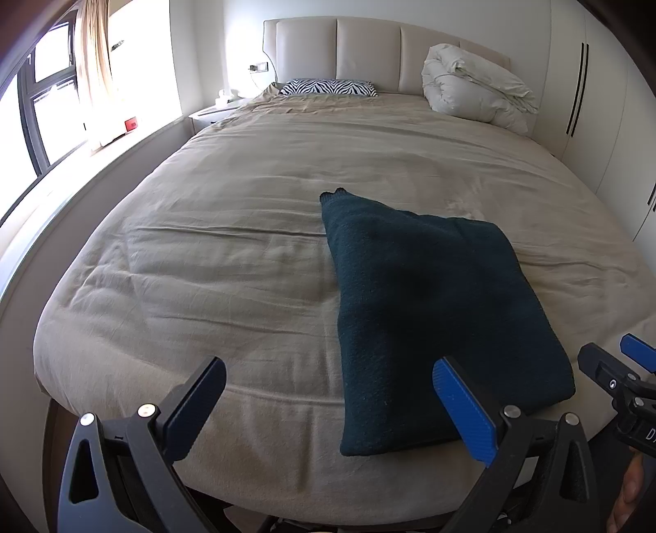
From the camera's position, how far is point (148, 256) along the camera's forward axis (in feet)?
0.87

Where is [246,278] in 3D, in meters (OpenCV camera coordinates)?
(-0.082, -0.005, 0.246)

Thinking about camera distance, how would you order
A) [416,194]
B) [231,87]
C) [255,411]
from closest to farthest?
[255,411], [416,194], [231,87]

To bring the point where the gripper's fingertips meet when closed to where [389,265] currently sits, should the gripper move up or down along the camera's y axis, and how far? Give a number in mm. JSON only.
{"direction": "up", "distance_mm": 49}

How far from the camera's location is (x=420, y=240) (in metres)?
0.23

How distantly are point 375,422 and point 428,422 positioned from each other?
0.113 ft

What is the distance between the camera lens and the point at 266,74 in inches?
55.35

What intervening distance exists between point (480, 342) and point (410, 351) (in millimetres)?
69

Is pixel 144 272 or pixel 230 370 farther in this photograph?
pixel 144 272

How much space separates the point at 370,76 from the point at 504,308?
5.902ft

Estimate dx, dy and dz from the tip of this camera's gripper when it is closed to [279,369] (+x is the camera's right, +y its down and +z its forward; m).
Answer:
(-0.037, 0.033, 0.057)

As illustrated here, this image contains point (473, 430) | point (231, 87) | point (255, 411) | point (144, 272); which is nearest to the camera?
point (473, 430)

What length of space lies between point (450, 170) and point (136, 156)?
1540 mm

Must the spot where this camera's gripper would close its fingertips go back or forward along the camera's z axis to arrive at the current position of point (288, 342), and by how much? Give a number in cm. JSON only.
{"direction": "forward", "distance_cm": 7.2}

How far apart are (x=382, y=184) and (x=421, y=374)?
1.118 ft

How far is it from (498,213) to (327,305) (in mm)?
370

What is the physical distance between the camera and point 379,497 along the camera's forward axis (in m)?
0.12

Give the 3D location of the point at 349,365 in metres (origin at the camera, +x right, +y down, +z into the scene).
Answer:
(0.014, 0.053, 0.156)

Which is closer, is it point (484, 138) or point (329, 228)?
point (329, 228)

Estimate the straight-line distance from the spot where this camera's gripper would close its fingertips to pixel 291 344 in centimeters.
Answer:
7.9

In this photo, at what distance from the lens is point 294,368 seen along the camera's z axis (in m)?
0.19

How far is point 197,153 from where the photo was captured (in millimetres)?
517

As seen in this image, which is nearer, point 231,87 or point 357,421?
point 357,421

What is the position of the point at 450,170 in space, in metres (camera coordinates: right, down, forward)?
(0.267, -0.245, 0.461)

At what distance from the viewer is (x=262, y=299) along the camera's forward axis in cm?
23.1

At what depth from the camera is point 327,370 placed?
188 millimetres

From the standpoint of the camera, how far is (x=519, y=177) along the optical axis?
1.610 ft
